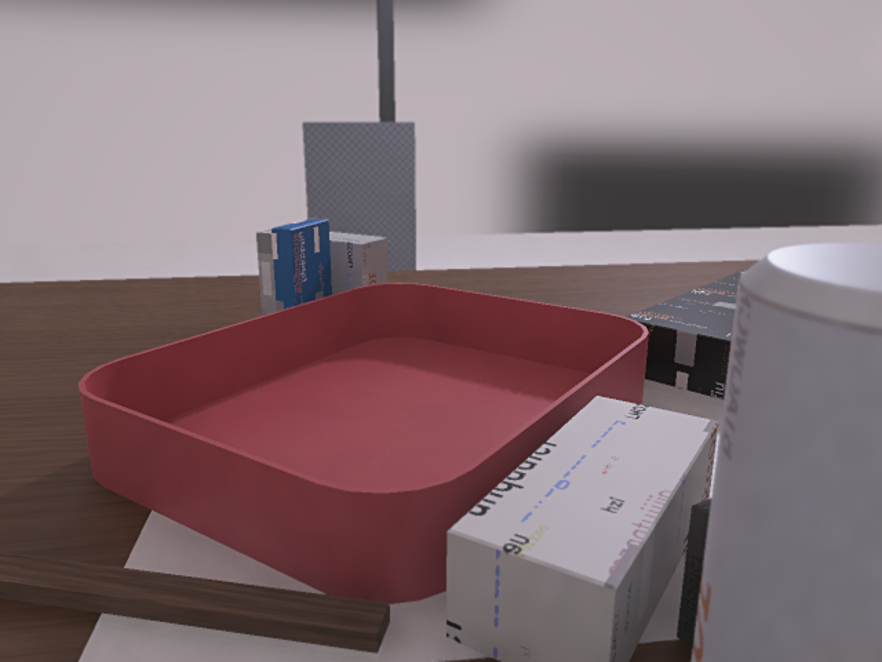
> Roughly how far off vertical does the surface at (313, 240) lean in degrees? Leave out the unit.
0
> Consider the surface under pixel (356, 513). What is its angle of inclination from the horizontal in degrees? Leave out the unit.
90
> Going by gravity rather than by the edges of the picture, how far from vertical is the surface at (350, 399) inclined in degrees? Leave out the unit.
90
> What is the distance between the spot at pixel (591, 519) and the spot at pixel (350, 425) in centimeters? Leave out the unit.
17.9
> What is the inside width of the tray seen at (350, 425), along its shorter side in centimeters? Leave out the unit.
19.8
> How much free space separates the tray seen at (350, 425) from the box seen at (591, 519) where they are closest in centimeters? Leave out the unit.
0.7
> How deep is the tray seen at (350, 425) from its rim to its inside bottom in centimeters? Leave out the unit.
3.9
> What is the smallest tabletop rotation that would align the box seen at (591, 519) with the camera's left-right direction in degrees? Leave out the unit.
58
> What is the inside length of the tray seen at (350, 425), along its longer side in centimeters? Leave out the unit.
24.5
